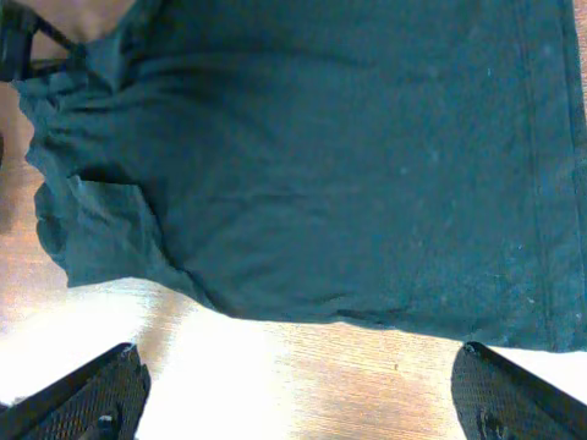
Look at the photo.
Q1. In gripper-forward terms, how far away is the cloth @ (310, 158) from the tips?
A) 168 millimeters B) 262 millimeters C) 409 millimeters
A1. B) 262 millimeters

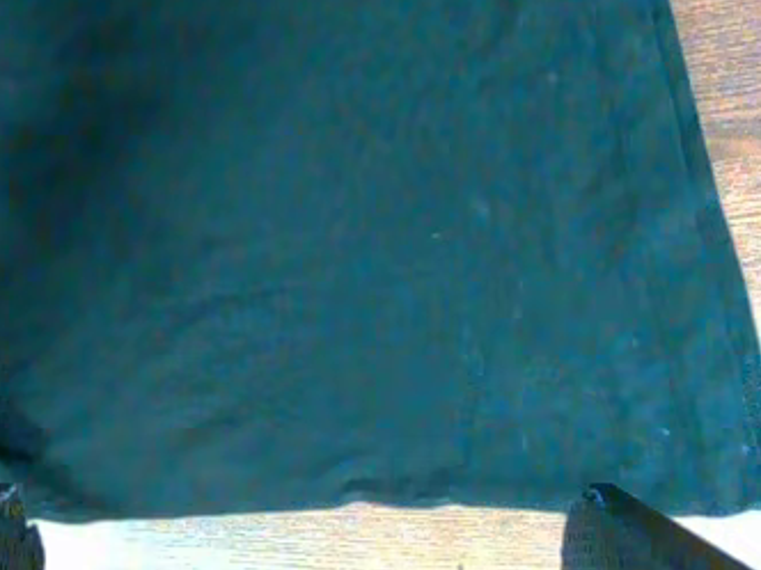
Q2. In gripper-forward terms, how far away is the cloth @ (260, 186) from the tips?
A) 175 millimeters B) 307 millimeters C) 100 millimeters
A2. B) 307 millimeters

